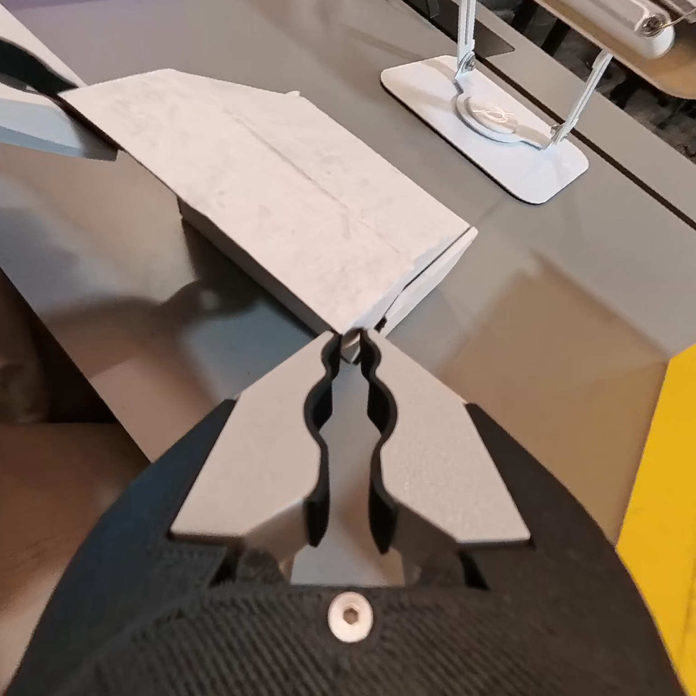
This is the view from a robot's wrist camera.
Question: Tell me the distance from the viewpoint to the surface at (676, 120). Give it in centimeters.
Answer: 275.5

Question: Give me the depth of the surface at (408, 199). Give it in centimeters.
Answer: 19.2

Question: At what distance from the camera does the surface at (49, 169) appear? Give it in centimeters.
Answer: 23.9

